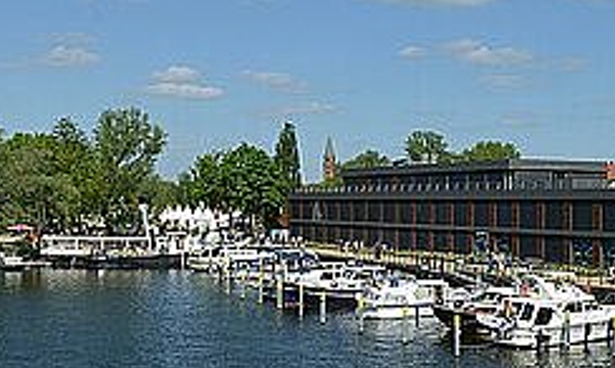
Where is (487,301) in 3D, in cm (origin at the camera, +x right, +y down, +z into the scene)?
(1017, 663, 6807)

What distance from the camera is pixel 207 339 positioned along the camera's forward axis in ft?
226

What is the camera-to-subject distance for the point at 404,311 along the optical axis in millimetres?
77080

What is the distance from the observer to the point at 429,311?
7792 cm

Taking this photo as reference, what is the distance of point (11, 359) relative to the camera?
199ft

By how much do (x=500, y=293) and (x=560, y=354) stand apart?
10.4m

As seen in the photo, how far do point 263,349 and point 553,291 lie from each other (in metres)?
16.2

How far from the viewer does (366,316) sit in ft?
252

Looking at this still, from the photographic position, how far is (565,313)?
6177 centimetres

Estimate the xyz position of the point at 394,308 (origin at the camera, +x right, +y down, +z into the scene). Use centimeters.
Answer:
(552, 792, 7689)

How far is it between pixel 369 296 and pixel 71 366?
84.3 ft

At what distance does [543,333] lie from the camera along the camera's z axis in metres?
61.0

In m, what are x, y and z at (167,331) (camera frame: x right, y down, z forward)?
(-8.16, 8.69, 72.58)

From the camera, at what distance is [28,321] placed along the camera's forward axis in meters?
78.1

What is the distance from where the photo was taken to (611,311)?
207 ft
